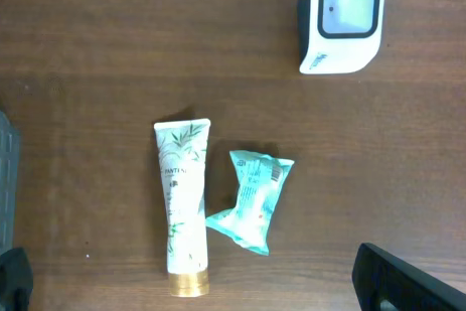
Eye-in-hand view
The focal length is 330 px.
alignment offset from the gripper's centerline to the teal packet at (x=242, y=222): Right: 0.054 metres; down: 0.174 metres.
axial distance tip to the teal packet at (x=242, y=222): 0.234 metres.
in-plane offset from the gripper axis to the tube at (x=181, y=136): Left: 0.018 metres; down: 0.096 metres.
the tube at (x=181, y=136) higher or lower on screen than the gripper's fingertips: Higher.
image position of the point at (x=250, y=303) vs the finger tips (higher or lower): Lower.
